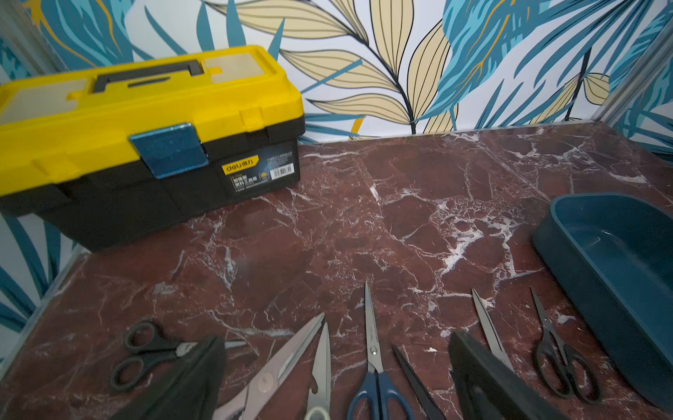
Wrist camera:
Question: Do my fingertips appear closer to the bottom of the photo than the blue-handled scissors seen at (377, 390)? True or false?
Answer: False.

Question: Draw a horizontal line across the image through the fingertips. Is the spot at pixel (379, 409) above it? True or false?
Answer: False.

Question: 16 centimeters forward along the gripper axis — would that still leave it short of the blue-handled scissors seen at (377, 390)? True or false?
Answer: False.

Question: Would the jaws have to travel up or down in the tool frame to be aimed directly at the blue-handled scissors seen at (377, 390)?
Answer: Down.

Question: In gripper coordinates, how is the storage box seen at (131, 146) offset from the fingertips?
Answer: Left: 23.0 centimeters; up: 2.7 centimeters; forward: 20.4 centimeters.

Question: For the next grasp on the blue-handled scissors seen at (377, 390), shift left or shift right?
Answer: Right.

